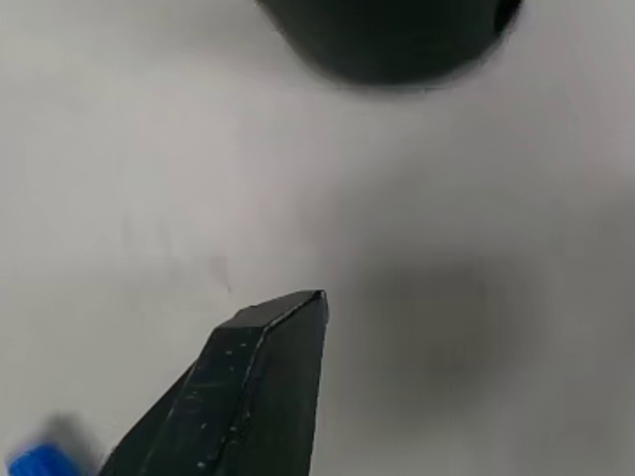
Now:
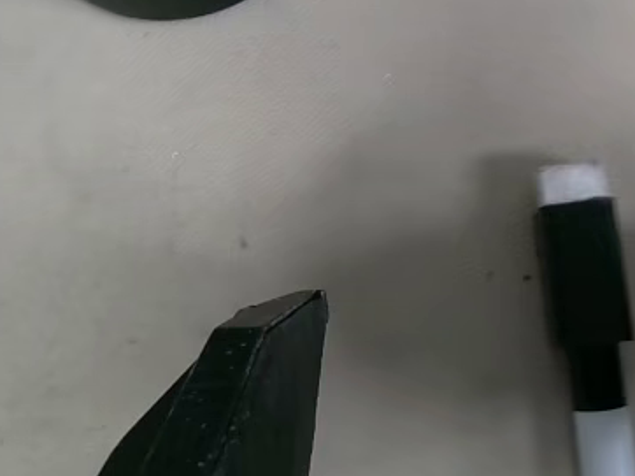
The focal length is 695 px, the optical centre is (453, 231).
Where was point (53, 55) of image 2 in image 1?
[306, 108]
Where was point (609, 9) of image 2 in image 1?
out of view
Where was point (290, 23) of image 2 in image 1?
[508, 79]
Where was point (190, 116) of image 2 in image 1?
[424, 156]
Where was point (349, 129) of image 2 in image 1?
[566, 163]
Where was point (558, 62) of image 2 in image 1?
out of view
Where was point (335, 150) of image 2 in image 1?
[555, 181]
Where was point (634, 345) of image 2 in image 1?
out of view
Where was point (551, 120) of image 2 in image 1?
out of view
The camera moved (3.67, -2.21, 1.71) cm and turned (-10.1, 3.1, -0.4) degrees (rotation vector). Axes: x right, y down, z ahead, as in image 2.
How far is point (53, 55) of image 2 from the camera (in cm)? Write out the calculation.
Match in image 1: (306, 108)
Lens distortion: small
Without the rotation = (306, 108) rotated by (10.1, -3.1, 0.4) degrees = (259, -28)
Disparity in x = 259 − 53 = 206 px
Pixels from centre = 259 − 453 = -194 px
Depth = (focal length × move right − pixels from centre × move ahead) / disparity = (695 × 3.67 − (-194) × 1.71) / 206 = (2550.65 − (-331.74)) / 206 = 2882.39 / 206 = 14.0 cm
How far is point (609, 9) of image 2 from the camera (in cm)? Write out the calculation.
Match in image 1: out of view, so can't triangulate
Depth ≈ 13.0 cm
